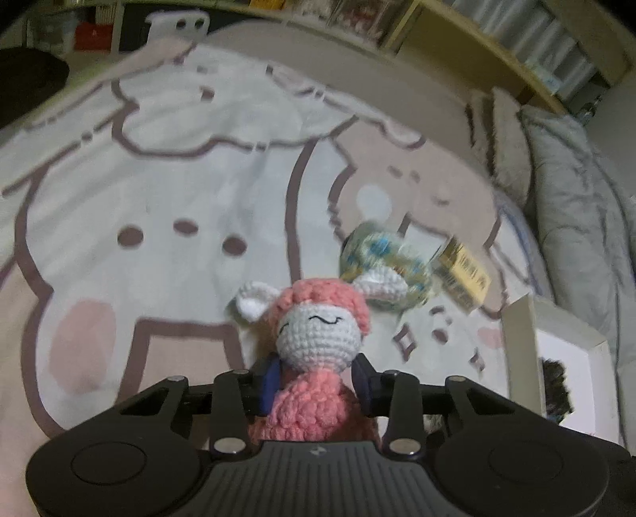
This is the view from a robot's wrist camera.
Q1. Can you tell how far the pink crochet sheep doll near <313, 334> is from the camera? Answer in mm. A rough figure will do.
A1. about 128 millimeters

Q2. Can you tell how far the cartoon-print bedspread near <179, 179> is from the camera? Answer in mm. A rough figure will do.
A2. about 223 millimeters

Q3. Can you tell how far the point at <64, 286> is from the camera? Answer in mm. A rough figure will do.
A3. about 138 millimeters

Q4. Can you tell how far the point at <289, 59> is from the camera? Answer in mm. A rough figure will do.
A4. about 476 millimeters

